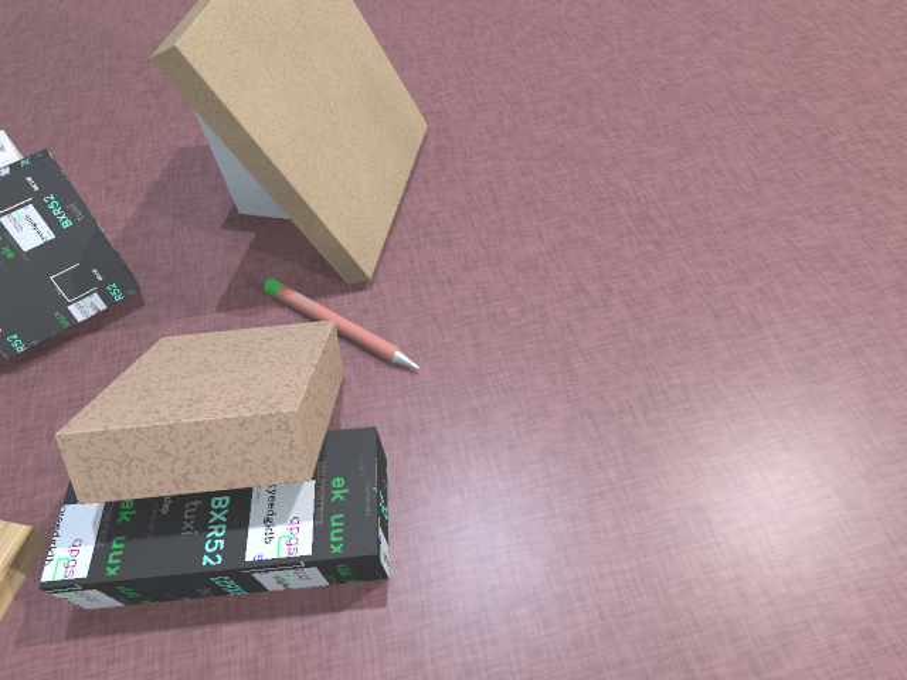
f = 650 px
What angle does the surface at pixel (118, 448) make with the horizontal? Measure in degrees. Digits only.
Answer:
57
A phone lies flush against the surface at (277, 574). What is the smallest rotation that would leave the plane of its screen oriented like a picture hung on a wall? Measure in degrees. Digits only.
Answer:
0
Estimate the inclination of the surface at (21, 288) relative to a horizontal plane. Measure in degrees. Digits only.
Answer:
68
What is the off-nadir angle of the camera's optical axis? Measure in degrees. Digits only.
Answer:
36
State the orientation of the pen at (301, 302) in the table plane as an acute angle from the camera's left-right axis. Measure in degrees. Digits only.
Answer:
34
